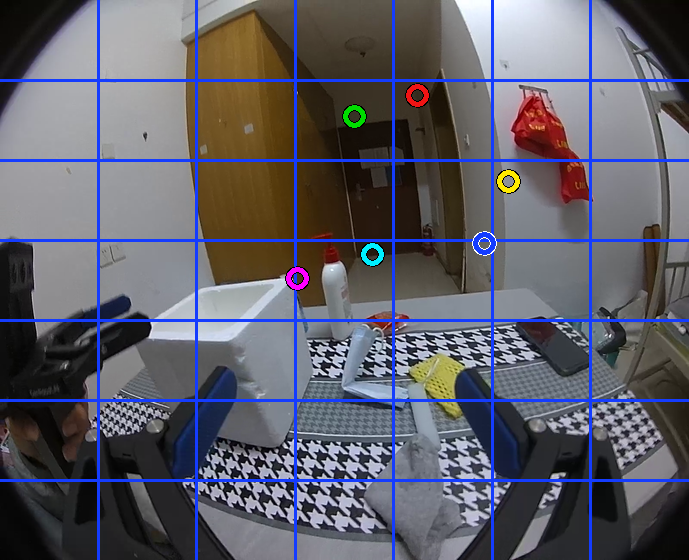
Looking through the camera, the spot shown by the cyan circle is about 13 ft away.
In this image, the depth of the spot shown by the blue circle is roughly 5 ft.
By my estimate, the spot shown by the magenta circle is 6 ft from the camera.
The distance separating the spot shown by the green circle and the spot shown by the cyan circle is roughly 7 ft.
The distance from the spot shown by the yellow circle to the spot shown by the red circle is 9 ft.
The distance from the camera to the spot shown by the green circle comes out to 11 ft.
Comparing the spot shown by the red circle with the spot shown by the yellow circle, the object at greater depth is the spot shown by the red circle.
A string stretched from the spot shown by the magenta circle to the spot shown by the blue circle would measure 4 ft.
